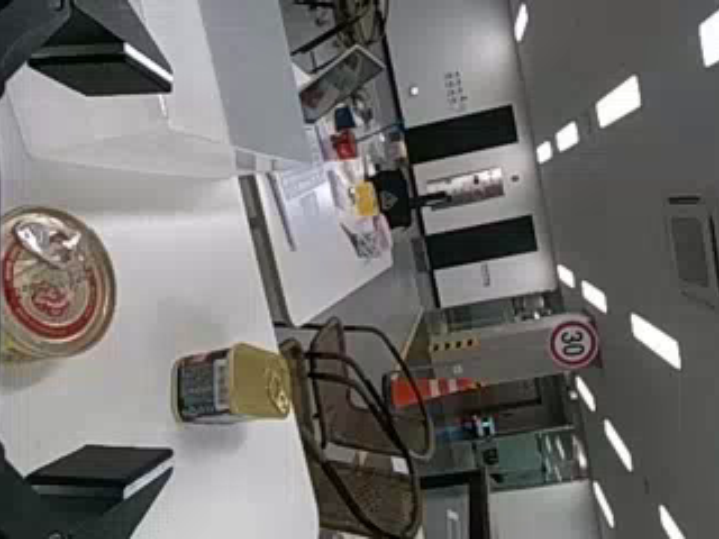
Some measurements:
Q: Compare the spot at (632, 37) with the square can seen at (257, 380): which one is closer to the camera?
A: the square can seen at (257, 380)
Q: Which of the spot at (288, 290) and the spot at (407, 113) is at the front, depth-wise?
A: the spot at (288, 290)
Q: Are the camera and the spot at (241, 450) separated by more than 0.2 m?
A: yes
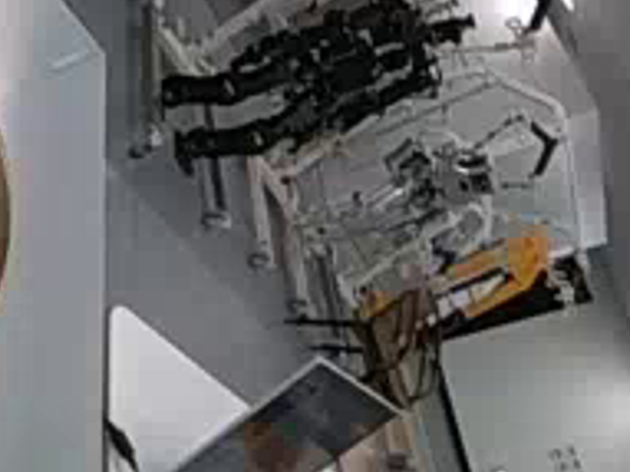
Q: Compare the spot at (173, 321) with the spot at (364, 341): which one is closer to the camera?
A: the spot at (173, 321)
Q: Which of the spot at (120, 354) and the spot at (229, 136) is at the front, depth-wise?
A: the spot at (120, 354)
Q: Are the camera and the spot at (24, 232) separated by more than 0.2 m?
A: yes
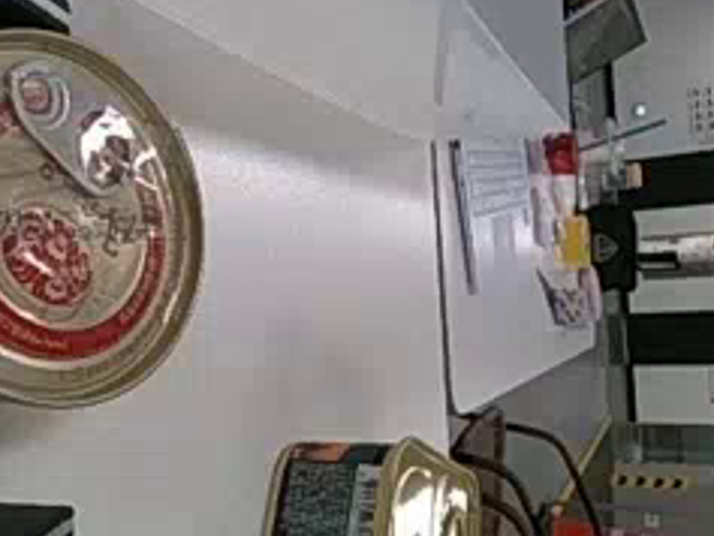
Q: Compare the spot at (179, 158) with the can seen at (43, 218): which one is closer to the camera?
A: the can seen at (43, 218)
Q: Which of the spot at (218, 326) and the spot at (643, 371) is at the front, depth-wise?
A: the spot at (218, 326)
Q: Are the camera and the spot at (206, 365) separated by more than 0.3 m?
A: no
